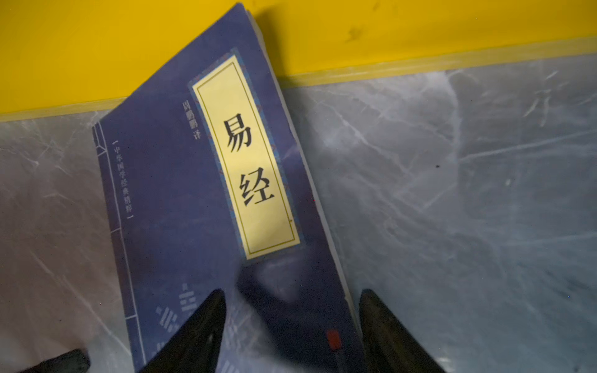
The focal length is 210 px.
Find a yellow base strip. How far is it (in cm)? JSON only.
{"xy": [459, 62], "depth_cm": 10.0}
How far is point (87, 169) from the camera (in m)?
0.158
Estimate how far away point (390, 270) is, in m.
0.101
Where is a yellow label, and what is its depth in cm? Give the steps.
Location: (239, 135)
Edges: (216, 67), (274, 250)
Apparent span = √((274 - 216)² + (250 - 67)²) = 192 px
True span ≈ 9.2 cm
Distance = focal length · true span / apparent span = 210 · 9.2 / 192 = 10.1 cm
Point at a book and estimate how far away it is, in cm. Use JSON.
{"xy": [216, 218], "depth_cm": 11.1}
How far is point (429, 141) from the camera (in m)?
0.103
